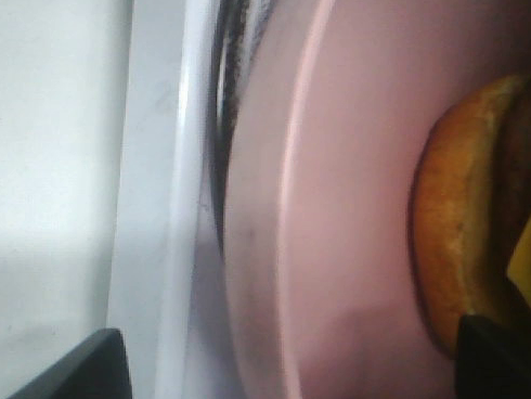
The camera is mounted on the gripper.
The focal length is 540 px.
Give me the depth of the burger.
~157 mm.
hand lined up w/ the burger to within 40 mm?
No.
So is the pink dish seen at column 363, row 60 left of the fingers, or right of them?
Right.
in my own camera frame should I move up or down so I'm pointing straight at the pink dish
Up.
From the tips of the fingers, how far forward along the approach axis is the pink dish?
~62 mm.
